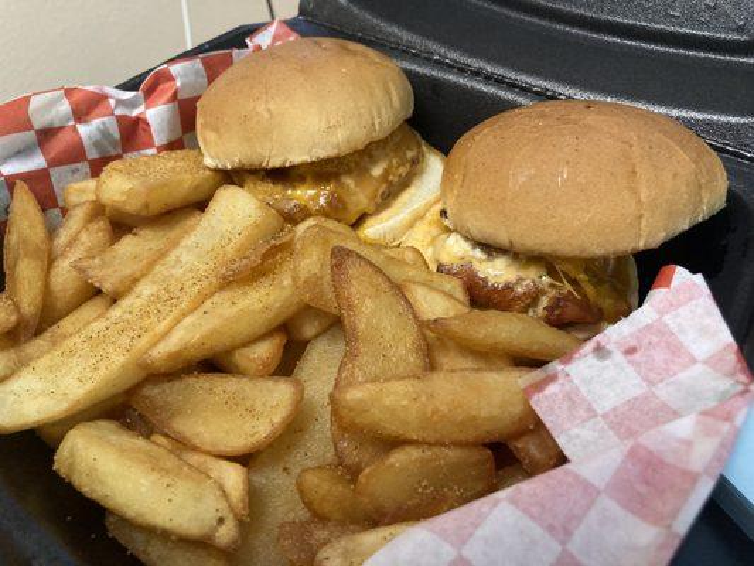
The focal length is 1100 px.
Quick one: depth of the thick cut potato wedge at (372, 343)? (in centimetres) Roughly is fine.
33 cm.
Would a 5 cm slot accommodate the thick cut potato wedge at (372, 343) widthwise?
Yes.
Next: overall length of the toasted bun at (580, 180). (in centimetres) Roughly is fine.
9 cm.
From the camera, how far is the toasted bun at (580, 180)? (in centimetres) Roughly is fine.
36 cm.
